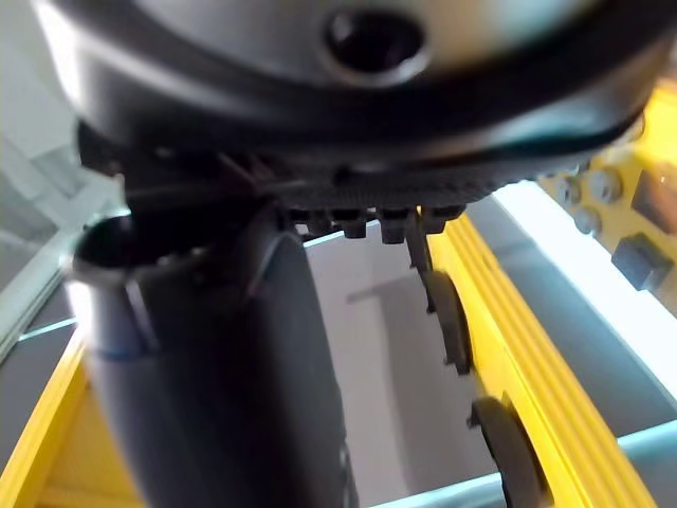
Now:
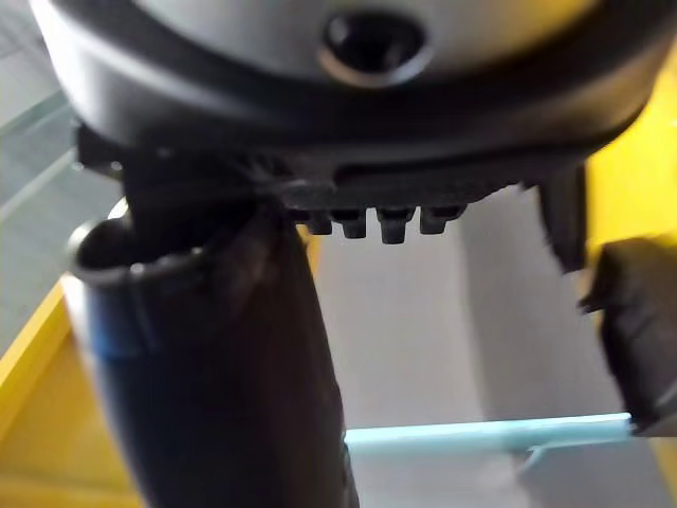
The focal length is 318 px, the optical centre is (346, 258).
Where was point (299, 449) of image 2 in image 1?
on the gripper
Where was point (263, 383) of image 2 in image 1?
on the gripper
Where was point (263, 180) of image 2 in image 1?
on the gripper
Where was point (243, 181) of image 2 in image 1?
on the gripper
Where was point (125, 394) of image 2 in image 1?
on the gripper
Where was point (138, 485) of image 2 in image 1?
on the gripper
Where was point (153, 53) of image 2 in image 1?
on the gripper
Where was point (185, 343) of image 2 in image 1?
on the gripper
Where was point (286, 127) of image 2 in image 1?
on the gripper
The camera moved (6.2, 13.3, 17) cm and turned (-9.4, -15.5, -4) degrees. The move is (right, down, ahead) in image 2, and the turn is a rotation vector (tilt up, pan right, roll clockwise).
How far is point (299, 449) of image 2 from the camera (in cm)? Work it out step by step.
In image 1: it moves with the camera, so can't triangulate
Estimated depth ≈ 6.5 cm
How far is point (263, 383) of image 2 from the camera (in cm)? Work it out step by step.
In image 1: it moves with the camera, so can't triangulate
Estimated depth ≈ 5.8 cm
